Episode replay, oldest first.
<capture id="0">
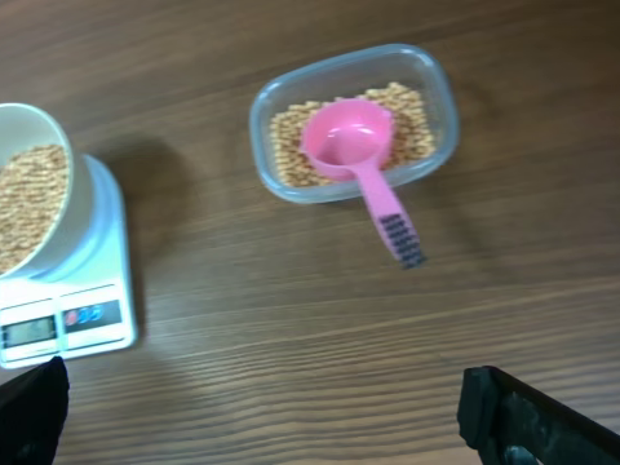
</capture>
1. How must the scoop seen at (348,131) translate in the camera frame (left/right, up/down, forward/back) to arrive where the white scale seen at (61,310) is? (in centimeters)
left 27.8 cm, down 16.9 cm, forward 4.2 cm
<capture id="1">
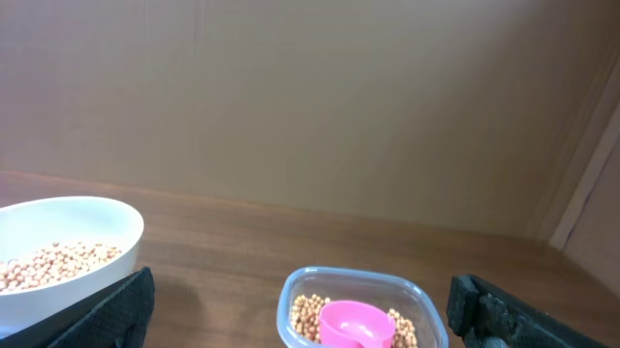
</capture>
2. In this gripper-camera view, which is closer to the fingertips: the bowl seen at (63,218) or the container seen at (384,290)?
the container
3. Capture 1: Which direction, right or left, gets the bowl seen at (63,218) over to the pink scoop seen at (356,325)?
right
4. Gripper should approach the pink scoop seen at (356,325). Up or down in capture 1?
down
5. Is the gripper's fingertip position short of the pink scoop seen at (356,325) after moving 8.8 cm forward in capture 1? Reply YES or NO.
YES
